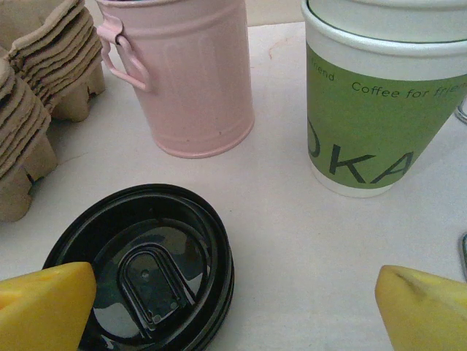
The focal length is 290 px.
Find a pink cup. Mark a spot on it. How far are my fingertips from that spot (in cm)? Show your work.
Where the fingertips would meet: at (236, 278), depth ~ 9.4 cm
Pink cup: at (179, 73), depth ~ 17.0 cm
Ahead = object depth - fingertip depth = 17.0 - 9.4 = 7.6 cm
Right of the fingertips ~ -3.3 cm
Down from the fingertips ~ -9.4 cm
Total distance = sqrt(ahead**2 + right**2 + down**2) = sqrt(7.6**2 + (-3.3)**2 + (-9.4)**2) = 12.5 cm
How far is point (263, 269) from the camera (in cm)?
16.6
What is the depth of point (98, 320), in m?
0.136
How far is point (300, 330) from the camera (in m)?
0.144
